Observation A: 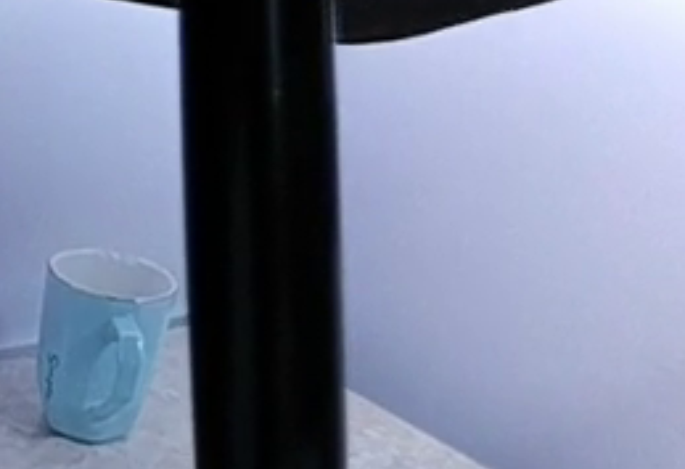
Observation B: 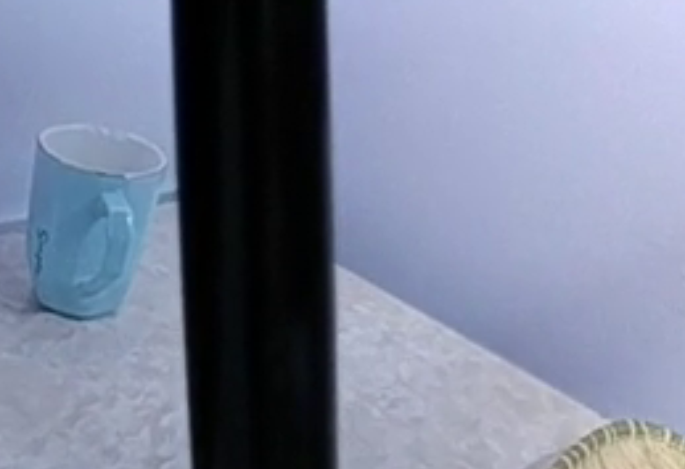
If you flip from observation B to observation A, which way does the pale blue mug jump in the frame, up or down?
Down

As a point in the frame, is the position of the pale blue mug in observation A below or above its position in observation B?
Below

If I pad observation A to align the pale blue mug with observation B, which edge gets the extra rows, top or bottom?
Bottom

